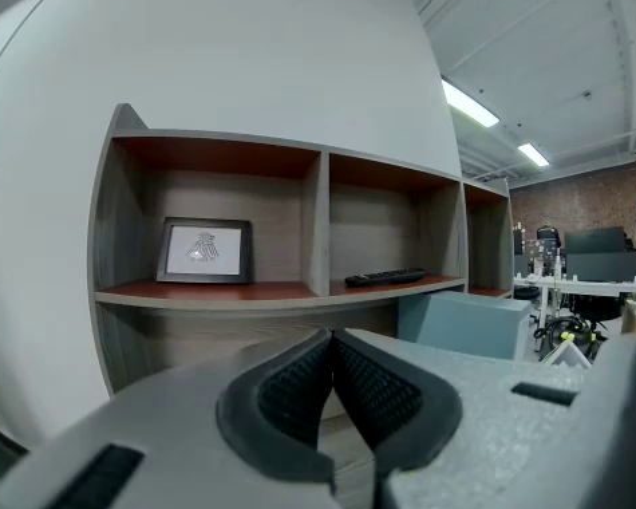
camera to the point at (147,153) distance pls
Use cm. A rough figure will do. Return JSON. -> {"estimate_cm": 23}
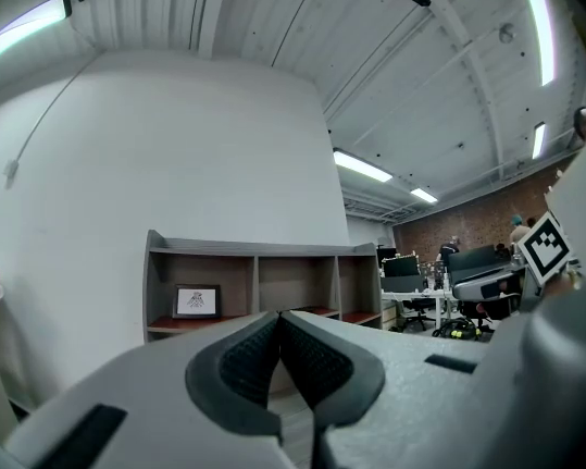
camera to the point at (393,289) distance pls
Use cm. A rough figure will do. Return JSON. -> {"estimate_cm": 236}
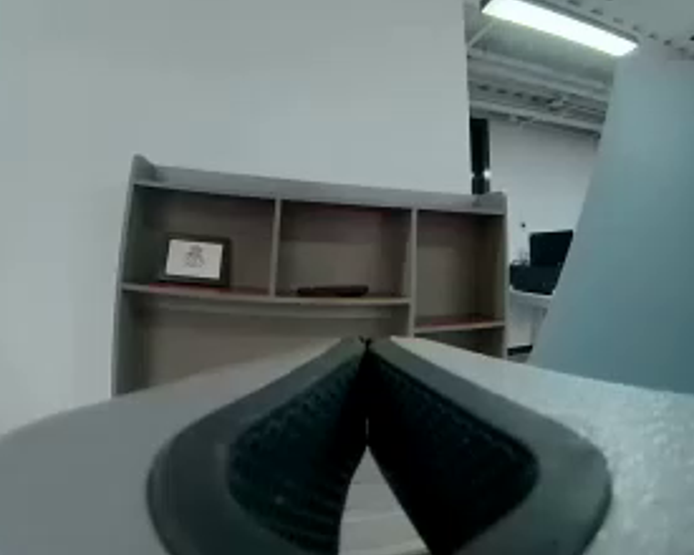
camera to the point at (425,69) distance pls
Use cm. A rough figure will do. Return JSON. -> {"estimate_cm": 96}
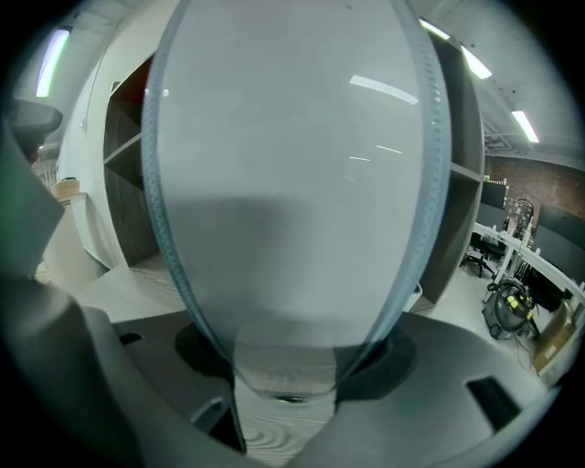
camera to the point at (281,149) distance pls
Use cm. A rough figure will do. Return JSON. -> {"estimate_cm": 3}
